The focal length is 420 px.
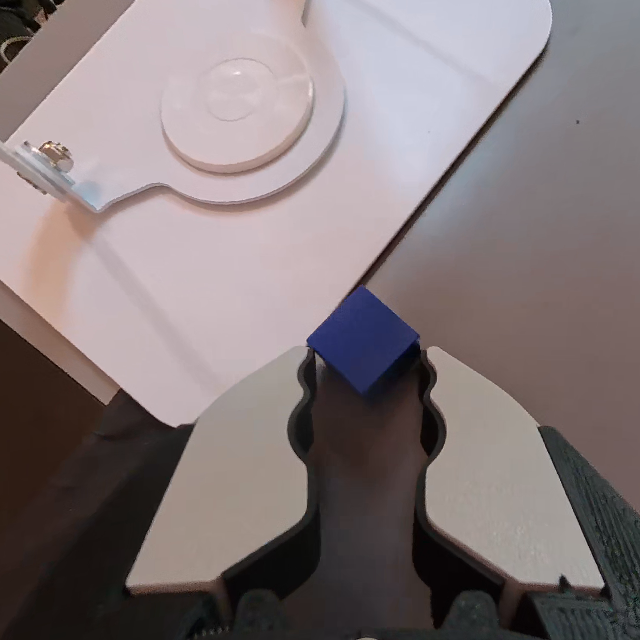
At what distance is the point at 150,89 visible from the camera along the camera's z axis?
20.5 cm

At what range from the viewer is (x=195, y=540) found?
2.61 inches

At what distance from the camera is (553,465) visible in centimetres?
7.5

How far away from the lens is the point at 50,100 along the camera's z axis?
8.45 inches

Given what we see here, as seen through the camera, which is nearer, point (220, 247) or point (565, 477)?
point (565, 477)

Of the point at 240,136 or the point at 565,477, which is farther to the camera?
the point at 240,136

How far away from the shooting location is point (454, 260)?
0.505ft

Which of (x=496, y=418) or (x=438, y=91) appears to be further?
(x=438, y=91)

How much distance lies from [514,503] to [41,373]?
0.593 feet

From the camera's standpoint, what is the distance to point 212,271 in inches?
6.73

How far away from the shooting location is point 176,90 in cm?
19.1

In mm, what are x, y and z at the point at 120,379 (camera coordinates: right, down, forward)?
(-73, 24, 164)

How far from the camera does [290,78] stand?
18.2cm

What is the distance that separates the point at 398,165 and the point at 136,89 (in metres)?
0.12

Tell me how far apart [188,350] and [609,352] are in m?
0.15

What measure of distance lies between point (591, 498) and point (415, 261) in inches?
4.16

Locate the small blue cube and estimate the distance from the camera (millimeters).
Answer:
[364, 351], 125 millimeters

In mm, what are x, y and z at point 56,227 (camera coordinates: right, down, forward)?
(-106, -35, 194)
